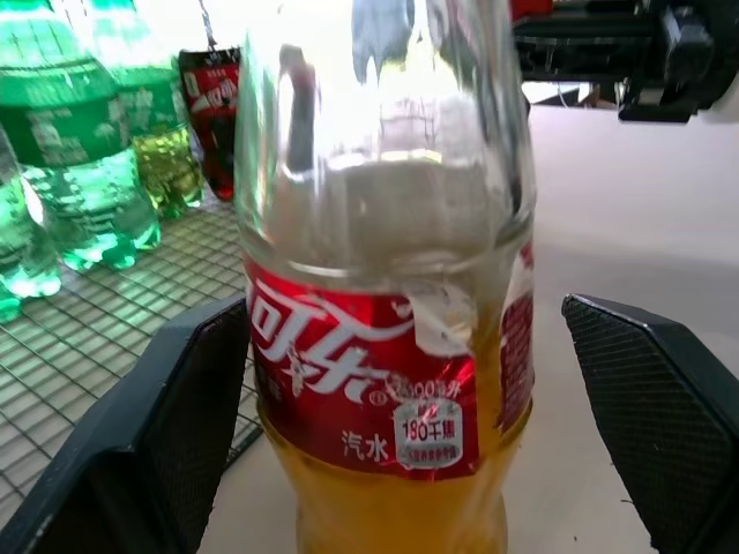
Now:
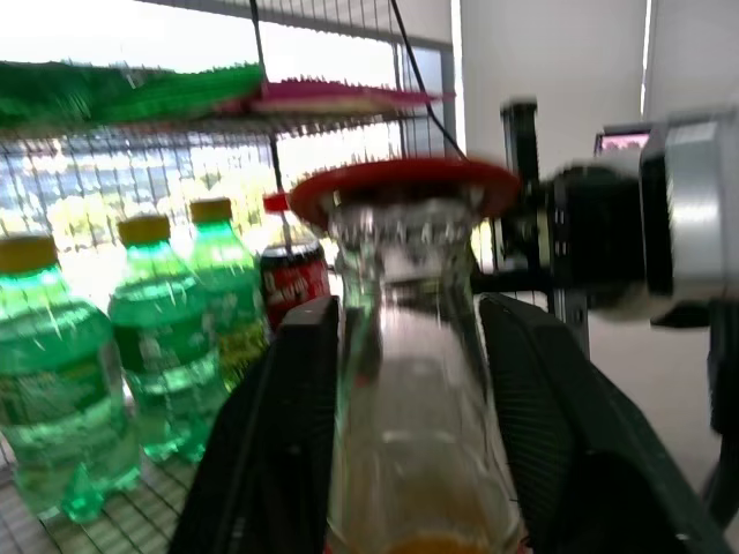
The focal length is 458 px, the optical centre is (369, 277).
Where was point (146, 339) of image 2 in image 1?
[39, 124]
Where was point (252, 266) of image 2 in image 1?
[168, 60]
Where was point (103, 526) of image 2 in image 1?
[23, 325]
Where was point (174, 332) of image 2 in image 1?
[74, 117]
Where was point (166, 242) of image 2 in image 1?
[49, 7]
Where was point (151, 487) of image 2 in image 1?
[75, 293]
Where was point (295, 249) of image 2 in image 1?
[218, 48]
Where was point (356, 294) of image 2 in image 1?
out of view
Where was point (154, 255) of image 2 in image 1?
[32, 18]
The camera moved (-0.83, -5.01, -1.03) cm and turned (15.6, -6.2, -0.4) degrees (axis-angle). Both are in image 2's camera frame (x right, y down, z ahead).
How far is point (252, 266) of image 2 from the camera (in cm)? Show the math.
Match in image 1: (168, 60)
Lens distortion: small
With the camera's turn undone = (168, 60) rotated by (-15.6, 6.2, 0.4) degrees = (239, 202)
Shift in y = 202 - 266 = -64 px
Pixels from centre = 202 - 277 = -75 px
Depth = (focal length · move down - pixels from centre · move ahead) / shift = (458 · (-5.01) - (-75) · (-1.03)) / (-64) = (-2294.58 - 77.25) / (-64) = -2371.83 / (-64) = 37.1 cm
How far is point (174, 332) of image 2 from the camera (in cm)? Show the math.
Match in image 1: (74, 117)
Lens distortion: small
With the camera's turn undone = (74, 117) rotated by (-15.6, 6.2, 0.4) degrees = (154, 251)
Shift in y = 251 - 332 = -81 px
Pixels from centre = 251 - 277 = -26 px
Depth = (focal length · move down - pixels from centre · move ahead) / shift = (458 · (-5.01) - (-26) · (-1.03)) / (-81) = (-2294.58 - 26.78) / (-81) = -2321.36 / (-81) = 28.7 cm
